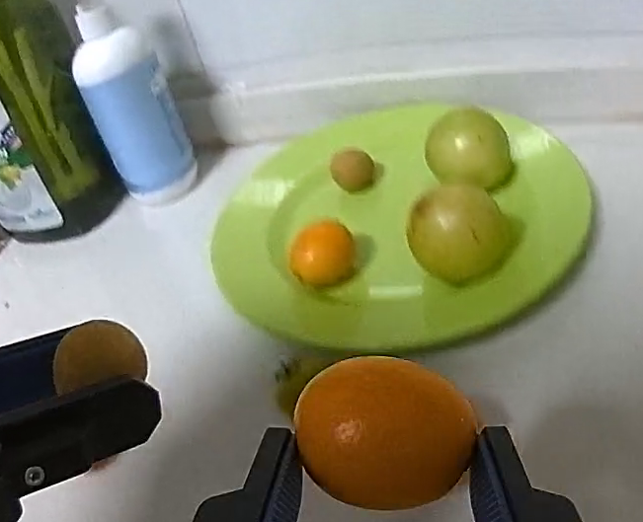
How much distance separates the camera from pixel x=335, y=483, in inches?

4.3 in

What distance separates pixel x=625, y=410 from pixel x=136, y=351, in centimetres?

19.8 cm

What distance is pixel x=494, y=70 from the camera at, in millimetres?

395 mm

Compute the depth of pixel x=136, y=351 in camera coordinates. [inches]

6.0 in

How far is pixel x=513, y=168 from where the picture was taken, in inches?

14.1 in

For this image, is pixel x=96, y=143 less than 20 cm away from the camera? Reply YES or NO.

NO

